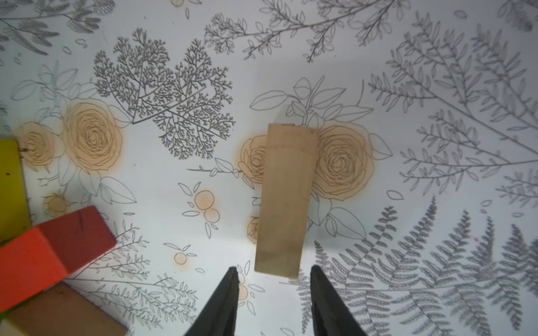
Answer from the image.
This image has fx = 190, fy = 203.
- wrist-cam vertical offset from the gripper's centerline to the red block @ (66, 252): up 0.5 centimeters
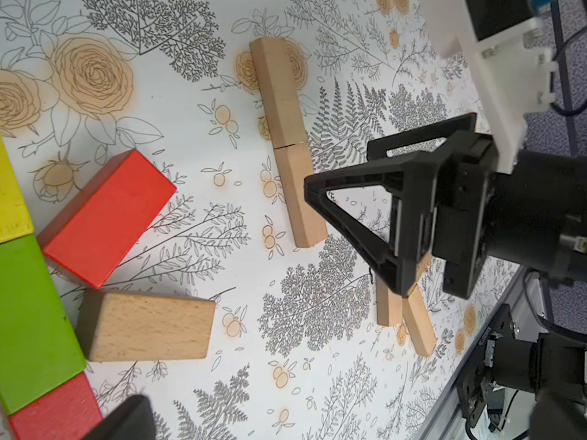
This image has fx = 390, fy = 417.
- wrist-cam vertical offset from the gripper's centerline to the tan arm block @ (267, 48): up 4.8 centimeters
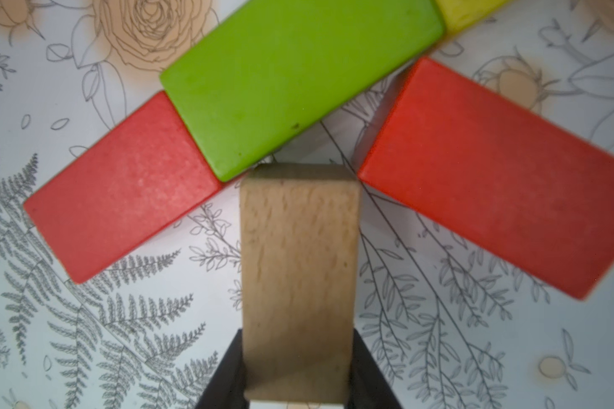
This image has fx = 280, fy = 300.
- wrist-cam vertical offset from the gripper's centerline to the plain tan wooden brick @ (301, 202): up 5.3 centimeters
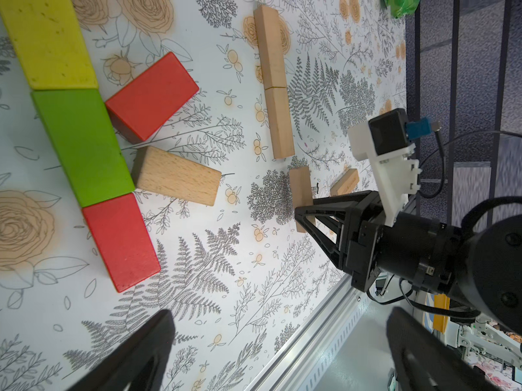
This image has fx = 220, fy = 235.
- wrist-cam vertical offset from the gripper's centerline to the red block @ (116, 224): up 0.8 centimeters
